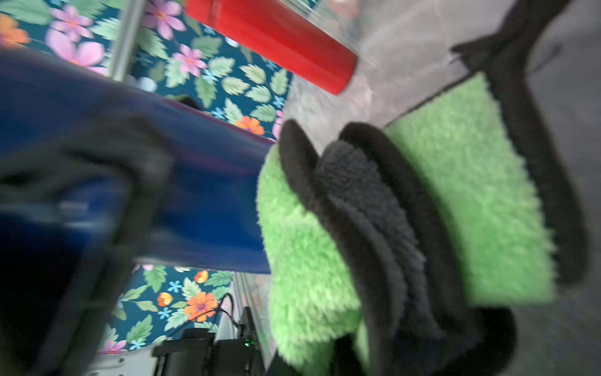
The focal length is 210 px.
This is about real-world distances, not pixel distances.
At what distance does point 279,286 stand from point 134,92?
0.08m

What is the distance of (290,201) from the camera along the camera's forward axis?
6.3 centimetres

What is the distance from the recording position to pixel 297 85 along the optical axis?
0.55 metres

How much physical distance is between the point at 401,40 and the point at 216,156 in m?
0.26

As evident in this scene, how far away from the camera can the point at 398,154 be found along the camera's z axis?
0.06 m

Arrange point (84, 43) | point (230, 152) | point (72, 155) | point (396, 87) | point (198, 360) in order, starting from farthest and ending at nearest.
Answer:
point (84, 43) > point (198, 360) > point (396, 87) > point (230, 152) > point (72, 155)

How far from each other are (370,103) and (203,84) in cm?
51.1

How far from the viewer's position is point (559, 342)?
98 mm

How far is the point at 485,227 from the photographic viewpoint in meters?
0.05

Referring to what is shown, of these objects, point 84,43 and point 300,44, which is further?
point 84,43

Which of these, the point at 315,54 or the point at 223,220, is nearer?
the point at 223,220

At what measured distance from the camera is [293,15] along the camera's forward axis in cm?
26.7

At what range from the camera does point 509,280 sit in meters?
0.05

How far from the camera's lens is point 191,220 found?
0.244 ft

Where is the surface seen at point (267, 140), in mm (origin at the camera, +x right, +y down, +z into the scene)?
(-20, -19, 100)

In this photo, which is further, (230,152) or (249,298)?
(249,298)

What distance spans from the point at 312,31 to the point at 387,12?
0.10 meters

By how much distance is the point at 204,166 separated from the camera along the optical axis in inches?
2.98

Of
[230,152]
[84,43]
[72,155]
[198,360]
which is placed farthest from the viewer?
[84,43]

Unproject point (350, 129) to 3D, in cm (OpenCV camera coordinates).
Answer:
(1.3, -1.6, 7.0)

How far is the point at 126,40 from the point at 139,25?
0.04m

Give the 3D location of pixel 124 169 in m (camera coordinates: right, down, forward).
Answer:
(-0.055, -0.004, 0.062)

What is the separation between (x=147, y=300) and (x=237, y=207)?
747mm
